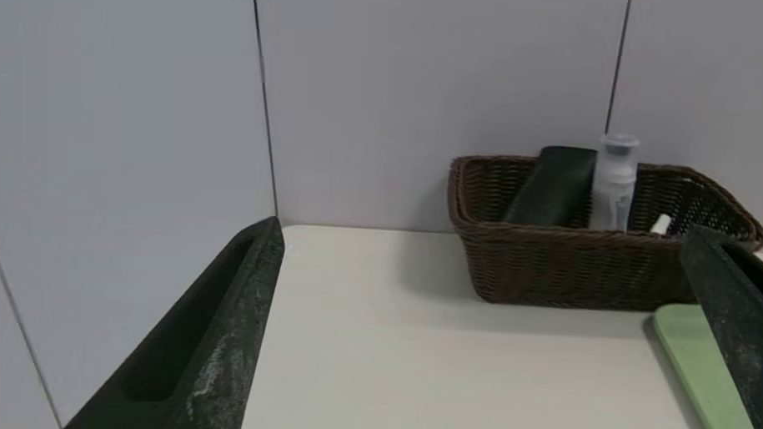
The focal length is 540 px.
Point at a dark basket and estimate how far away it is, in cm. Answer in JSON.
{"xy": [561, 267], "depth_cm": 50.8}
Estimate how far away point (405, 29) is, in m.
0.585
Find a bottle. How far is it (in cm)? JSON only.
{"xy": [617, 160], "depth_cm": 51.0}
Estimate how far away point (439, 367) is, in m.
0.459
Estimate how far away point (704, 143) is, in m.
0.622
